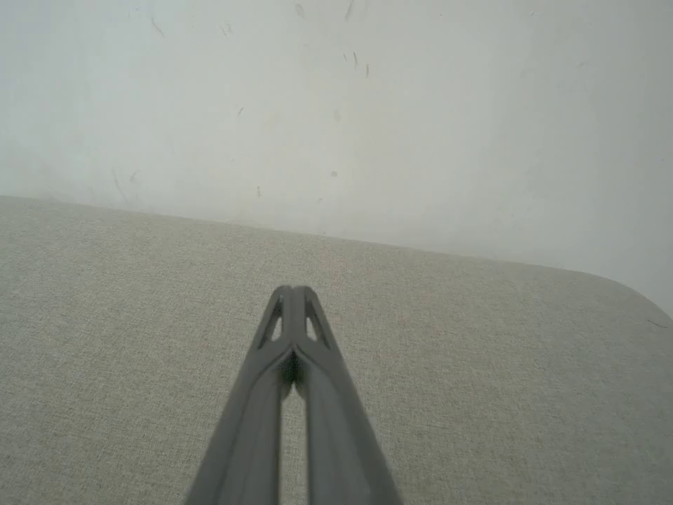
The distance between the lens and the point at (248, 70) is 468 mm.
From the viewpoint, the point at (388, 232) is farther than the point at (505, 281) by approximately 171 mm.
The actual distance between the point at (449, 155) and the point at (388, 232) is close to 153 mm.
Of the point at (449, 155) and the point at (205, 325), the camera is closer to the point at (205, 325).
In terms of distance to the camera, between the point at (343, 231) and the point at (580, 486) the larger belongs to the point at (343, 231).
The Euclidean distance from the point at (205, 325) to the point at (580, 486) measures 286 mm.
